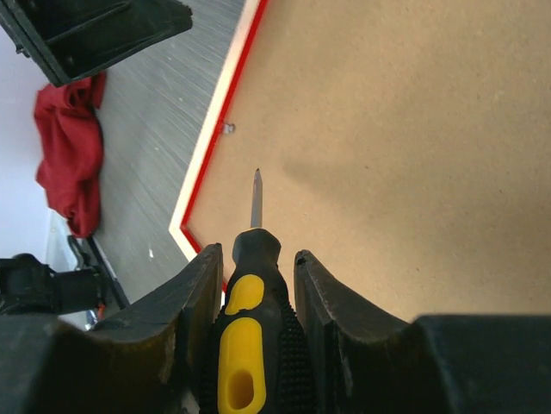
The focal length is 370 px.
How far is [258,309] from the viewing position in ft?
0.348

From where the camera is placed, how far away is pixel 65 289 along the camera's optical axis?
0.509 m

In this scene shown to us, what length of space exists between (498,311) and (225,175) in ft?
0.735

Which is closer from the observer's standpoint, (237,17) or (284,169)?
(284,169)

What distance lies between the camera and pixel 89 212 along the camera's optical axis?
561 millimetres

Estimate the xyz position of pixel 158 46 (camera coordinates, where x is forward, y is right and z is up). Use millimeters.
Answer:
(427, -135, 185)

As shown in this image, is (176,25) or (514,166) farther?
(176,25)

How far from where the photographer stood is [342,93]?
0.234 m

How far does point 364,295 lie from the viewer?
0.225 m

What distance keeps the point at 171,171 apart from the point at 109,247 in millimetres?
221

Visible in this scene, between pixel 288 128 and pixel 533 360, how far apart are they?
0.806ft

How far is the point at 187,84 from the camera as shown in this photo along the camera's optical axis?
0.385 metres

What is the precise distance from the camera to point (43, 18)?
187 millimetres

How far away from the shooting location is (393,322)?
7.6cm

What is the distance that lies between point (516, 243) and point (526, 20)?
9.7cm

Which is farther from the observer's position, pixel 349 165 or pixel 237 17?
pixel 237 17

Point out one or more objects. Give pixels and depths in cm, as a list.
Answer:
- board [466,155]: 18.2 cm
- black-and-yellow screwdriver [250,294]: 11.3 cm

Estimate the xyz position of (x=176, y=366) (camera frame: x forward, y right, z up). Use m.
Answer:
(0.073, -0.020, -0.032)
